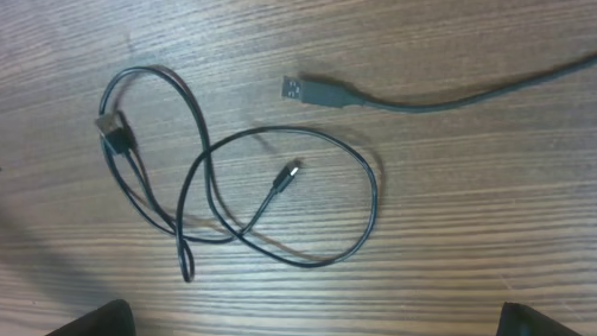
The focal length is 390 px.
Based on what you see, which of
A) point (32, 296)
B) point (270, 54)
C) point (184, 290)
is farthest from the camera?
point (32, 296)

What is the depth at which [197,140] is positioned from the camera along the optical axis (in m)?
0.272

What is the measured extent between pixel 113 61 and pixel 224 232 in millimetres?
142

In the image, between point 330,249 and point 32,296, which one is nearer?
point 330,249

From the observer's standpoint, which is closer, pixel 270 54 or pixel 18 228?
pixel 270 54

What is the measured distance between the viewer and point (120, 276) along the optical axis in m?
0.351

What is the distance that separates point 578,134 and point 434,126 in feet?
0.248

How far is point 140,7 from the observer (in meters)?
0.248

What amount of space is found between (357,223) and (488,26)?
141 mm

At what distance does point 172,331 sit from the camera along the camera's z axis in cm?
36.1

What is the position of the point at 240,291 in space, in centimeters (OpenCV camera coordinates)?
(-4.7, 10.1, 31.5)

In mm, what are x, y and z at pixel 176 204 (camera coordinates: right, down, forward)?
(-93, 28, 300)

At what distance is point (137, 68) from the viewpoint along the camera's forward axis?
10.22 inches

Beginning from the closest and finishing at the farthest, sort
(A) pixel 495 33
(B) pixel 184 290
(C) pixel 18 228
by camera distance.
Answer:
(A) pixel 495 33 < (B) pixel 184 290 < (C) pixel 18 228

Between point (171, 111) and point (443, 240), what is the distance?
0.663 ft

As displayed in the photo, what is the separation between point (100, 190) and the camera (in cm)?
31.8

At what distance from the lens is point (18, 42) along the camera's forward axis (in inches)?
11.24

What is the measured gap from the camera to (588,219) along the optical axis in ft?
0.699

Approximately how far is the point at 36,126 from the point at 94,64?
0.275ft

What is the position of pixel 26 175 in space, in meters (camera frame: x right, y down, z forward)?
(-0.228, 0.006, 0.335)

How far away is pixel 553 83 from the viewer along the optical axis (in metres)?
0.194

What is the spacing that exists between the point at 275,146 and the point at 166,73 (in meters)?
0.086

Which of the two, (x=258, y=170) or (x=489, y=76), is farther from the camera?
(x=258, y=170)
